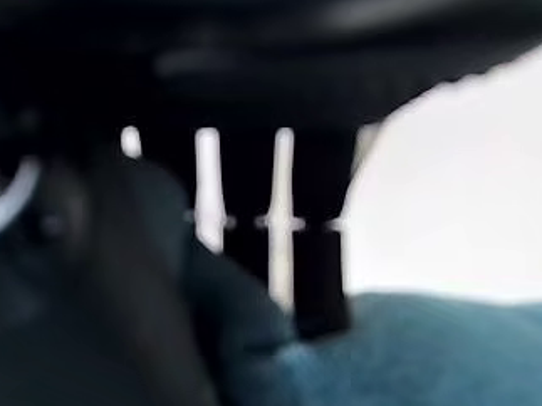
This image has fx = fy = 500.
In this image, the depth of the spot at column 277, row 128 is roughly 7.4 cm.
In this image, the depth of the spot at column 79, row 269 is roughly 6.4 cm.
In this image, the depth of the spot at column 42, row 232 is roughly 6.1 cm.
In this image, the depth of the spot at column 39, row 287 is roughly 6.3 cm.
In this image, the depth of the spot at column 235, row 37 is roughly 5.6 cm.
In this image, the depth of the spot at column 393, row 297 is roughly 15.5 cm.
